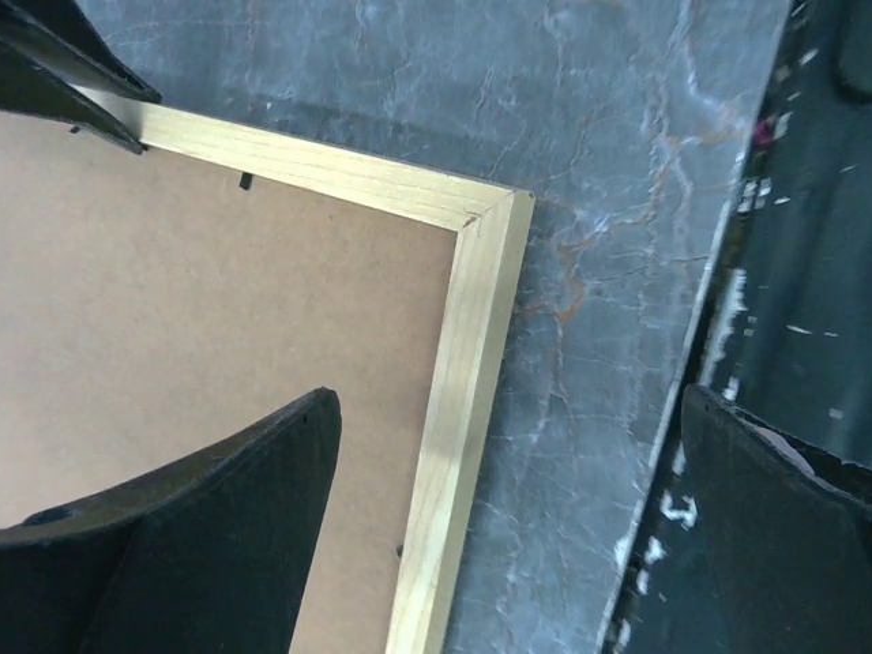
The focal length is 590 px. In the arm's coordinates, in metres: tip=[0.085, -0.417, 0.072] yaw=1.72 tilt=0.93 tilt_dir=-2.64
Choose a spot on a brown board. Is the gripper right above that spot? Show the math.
Brown board: pixel (156, 299)
Where the gripper would land: (581, 377)
Gap right in the picture ≈ -0.183 m
Gap up in the picture ≈ 0.029 m
Picture right, in the arm's axes = (cos(yaw), sin(yaw)) = (cos(1.72), sin(1.72)) = (-0.149, 0.989)
Picture up, in the arm's axes = (-sin(yaw), cos(yaw)) = (-0.989, -0.149)
Move = gap right · picture right + gap up · picture up = -0.183 · (-0.149, 0.989) + 0.029 · (-0.989, -0.149) = (-0.001, -0.185) m
New position = tip + move = (0.085, -0.417) + (-0.001, -0.185) = (0.084, -0.602) m
Distance to move = √((-0.001)² + (-0.185)²) = 0.185 m
Lined up (within 0.02 m)? 0.185 ≥ 0.02, so no
